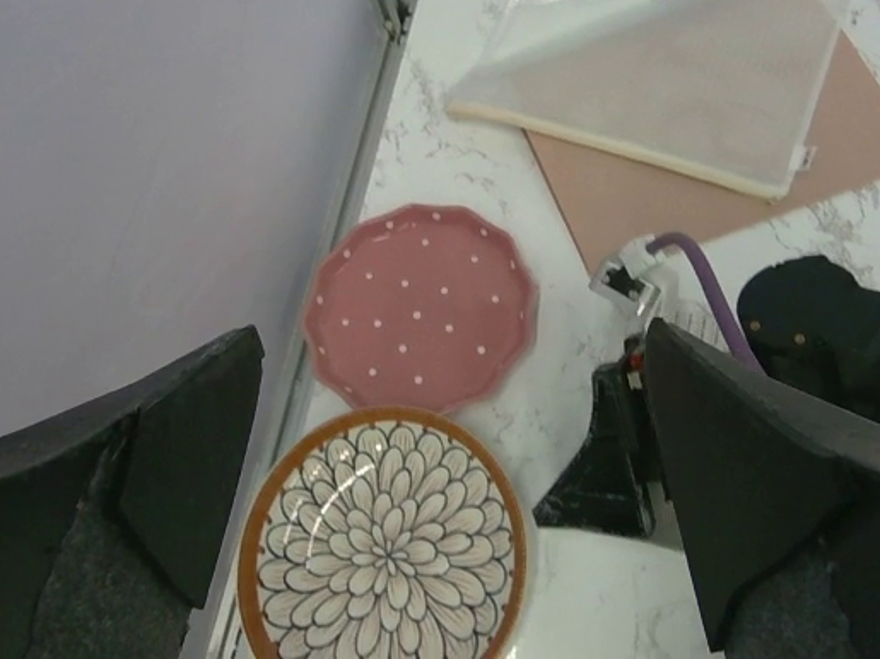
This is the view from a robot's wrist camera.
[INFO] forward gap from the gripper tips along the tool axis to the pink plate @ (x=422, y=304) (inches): 9.8
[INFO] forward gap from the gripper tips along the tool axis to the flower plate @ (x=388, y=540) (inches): 2.7
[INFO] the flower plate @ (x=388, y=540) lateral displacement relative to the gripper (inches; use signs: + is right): -1.9
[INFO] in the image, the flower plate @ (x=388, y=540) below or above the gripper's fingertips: below
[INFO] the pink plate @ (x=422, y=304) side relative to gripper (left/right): left
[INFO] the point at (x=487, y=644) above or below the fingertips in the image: below
